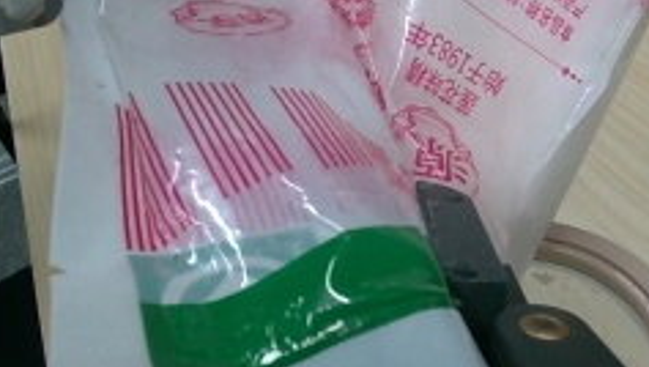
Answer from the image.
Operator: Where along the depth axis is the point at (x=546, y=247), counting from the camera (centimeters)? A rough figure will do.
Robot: approximately 16 cm
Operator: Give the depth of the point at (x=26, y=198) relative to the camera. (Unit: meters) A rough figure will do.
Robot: approximately 0.35 m
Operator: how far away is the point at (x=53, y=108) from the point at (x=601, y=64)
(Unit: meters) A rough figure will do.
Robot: approximately 0.36 m
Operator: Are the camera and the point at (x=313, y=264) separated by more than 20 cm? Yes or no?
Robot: no
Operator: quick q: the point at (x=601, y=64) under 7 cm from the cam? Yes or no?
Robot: no
